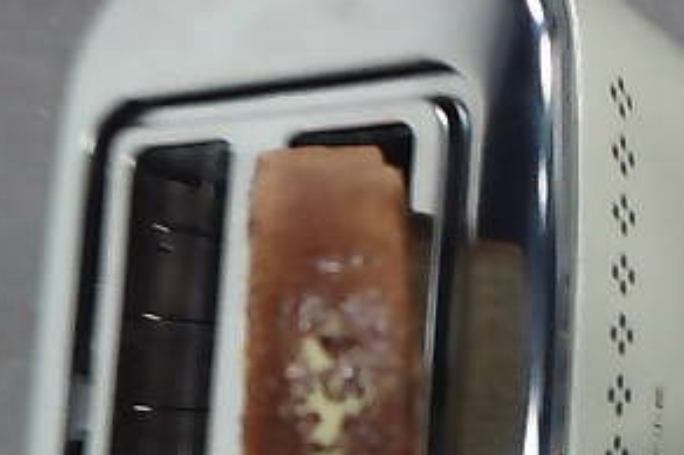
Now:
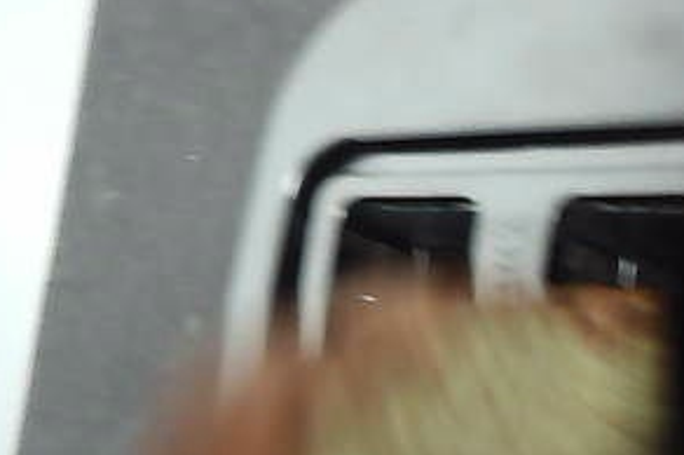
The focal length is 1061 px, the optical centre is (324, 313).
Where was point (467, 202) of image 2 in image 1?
[224, 143]
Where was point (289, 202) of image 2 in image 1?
[88, 157]
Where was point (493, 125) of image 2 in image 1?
[237, 80]
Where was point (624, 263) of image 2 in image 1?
hidden
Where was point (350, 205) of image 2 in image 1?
[139, 153]
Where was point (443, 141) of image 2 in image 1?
[203, 95]
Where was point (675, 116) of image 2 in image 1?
[362, 64]
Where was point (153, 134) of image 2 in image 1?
[8, 95]
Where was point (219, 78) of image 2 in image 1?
[63, 37]
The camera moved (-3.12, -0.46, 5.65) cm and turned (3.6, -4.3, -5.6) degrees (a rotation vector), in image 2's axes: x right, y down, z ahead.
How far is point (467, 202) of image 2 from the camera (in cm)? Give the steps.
Match in image 1: (224, 143)
Lens distortion: small
With the camera's turn undone = (224, 143) rotated by (-3.6, 4.3, 5.6) degrees = (318, 206)
Shift in x = 318 - 467 = -149 px
Pixels from centre = 318 - 324 = -6 px
Depth = (focal length * move right - pixels from centre * move ahead) / shift = (1061 * (-3.12) - (-6) * 5.65) / (-149) = (-3310.32 - (-33.9)) / (-149) = -3276.42 / (-149) = 22.0 cm
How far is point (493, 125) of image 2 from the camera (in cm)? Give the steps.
Match in image 1: (237, 80)
Lens distortion: small
With the camera's turn undone = (237, 80) rotated by (-3.6, 4.3, 5.6) degrees = (337, 146)
Shift in x = 337 - 493 = -156 px
Pixels from centre = 337 - 324 = 13 px
Depth = (focal length * move right - pixels from centre * move ahead) / shift = (1061 * (-3.12) - 13 * 5.65) / (-156) = (-3310.32 - 73.45) / (-156) = -3383.77 / (-156) = 21.7 cm
